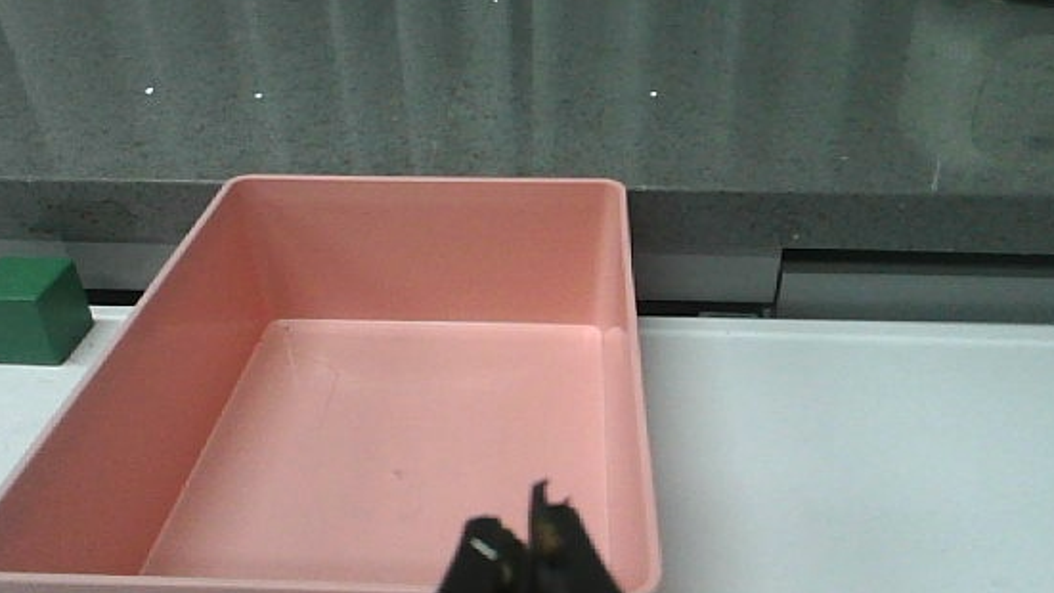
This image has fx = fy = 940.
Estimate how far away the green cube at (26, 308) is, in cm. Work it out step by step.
Actual span ≈ 6.5 cm
Opposite edges: (26, 259), (26, 362)
Span in pixels = 362 - 259 = 103 px
Depth = focal length × actual span / span in pixels = 940 × 6.5 / 103 = 59.3 cm
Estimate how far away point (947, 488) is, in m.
0.49
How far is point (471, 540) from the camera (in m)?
0.10
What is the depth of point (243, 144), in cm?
64.1
